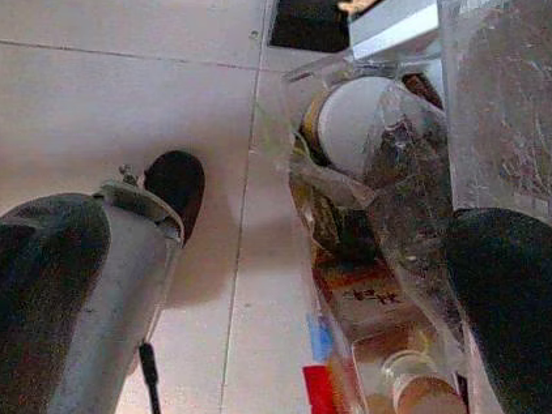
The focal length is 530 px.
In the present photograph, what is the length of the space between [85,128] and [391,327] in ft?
1.429

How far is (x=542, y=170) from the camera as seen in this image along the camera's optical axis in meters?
0.115

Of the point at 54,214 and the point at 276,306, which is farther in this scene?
the point at 276,306

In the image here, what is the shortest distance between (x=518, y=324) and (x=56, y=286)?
0.069 m

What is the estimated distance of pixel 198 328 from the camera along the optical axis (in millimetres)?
677

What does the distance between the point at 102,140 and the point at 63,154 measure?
0.165ft

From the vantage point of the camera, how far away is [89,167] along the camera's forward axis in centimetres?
62.3

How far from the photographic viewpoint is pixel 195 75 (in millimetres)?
619

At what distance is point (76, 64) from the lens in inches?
23.56

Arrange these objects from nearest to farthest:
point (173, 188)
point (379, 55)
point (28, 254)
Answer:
1. point (28, 254)
2. point (379, 55)
3. point (173, 188)

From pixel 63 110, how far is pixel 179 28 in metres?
0.169

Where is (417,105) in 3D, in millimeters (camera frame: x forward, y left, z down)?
(391, -102, -74)

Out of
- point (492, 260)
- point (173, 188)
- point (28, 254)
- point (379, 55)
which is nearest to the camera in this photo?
point (28, 254)

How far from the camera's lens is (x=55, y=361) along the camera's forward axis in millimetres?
81

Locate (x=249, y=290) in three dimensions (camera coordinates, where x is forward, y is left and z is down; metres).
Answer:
(0.676, 0.035, 0.106)

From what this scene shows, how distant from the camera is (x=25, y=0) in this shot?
1.891 feet

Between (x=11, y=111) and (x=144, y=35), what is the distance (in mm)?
182

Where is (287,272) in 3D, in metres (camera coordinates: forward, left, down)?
(0.677, -0.013, 0.082)

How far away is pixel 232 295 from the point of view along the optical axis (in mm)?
675

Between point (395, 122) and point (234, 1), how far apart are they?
0.299 meters

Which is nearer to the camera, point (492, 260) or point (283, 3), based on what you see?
point (492, 260)

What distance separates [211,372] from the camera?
68.3cm

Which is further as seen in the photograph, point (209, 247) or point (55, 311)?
point (209, 247)
